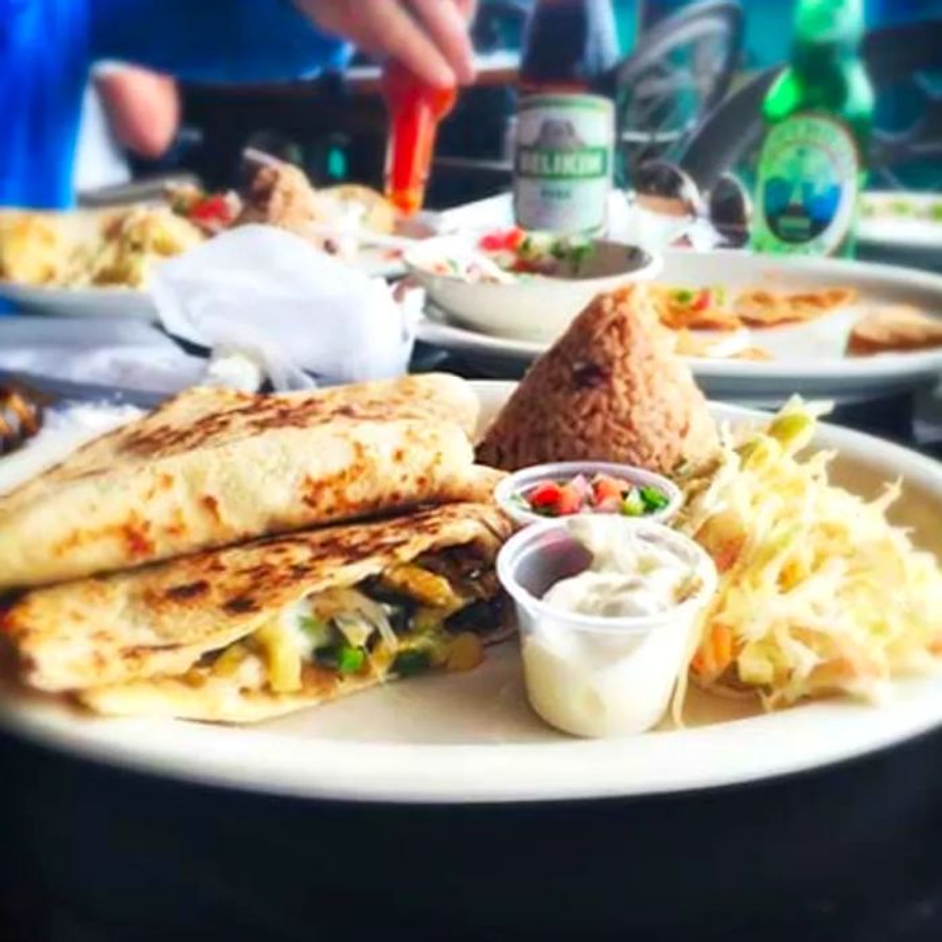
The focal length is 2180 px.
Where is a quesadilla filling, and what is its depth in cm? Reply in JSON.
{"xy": [370, 627], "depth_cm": 70.0}
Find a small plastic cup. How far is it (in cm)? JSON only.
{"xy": [596, 647], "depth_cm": 65.7}
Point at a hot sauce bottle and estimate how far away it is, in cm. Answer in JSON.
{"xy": [411, 133], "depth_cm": 131.4}
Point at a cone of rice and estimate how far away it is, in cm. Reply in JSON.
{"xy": [604, 396], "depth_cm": 77.2}
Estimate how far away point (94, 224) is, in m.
1.178
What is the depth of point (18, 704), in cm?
64.5
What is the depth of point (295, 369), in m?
0.902
